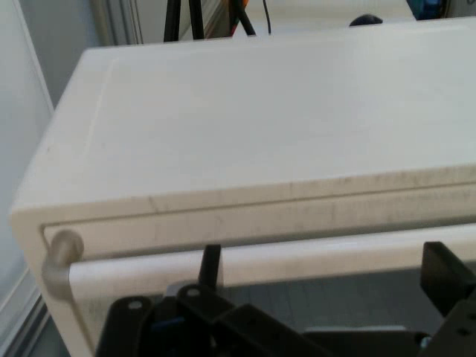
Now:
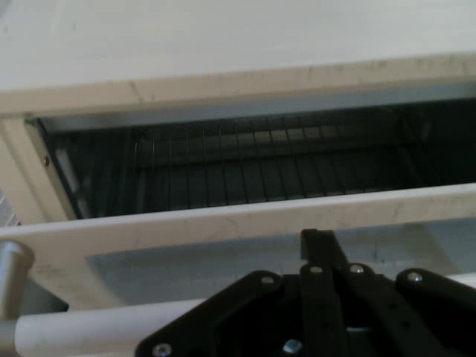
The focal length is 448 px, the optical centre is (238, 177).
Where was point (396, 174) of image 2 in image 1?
hidden
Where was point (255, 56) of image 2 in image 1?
[247, 174]
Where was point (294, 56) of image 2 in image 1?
[278, 174]
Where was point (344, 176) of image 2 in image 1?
hidden
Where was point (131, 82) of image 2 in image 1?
[149, 197]
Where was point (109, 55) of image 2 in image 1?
[132, 173]
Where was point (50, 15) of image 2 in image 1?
[84, 138]
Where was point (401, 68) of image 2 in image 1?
[363, 183]
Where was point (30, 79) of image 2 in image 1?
[70, 195]
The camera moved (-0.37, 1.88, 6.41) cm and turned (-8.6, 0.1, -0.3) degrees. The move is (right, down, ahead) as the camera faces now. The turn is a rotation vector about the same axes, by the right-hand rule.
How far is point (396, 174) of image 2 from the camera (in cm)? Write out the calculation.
In image 1: hidden, so can't triangulate
Depth by eye ≈ 54.7 cm
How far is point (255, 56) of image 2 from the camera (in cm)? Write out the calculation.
In image 1: (247, 174)
Lens distortion: small
Without the rotation = (247, 174) rotated by (8.6, -0.1, 0.3) degrees = (247, 106)
Parallax in y = 106 - 56 = 50 px
Pixels from centre = 106 - 177 = -71 px
Depth = (focal length × move down - pixels from centre × move ahead) / parallax = (448 × 1.88 - (-71) × 6.41) / 50 = (842.24 - (-455.11)) / 50 = 1297.35 / 50 = 25.9 cm
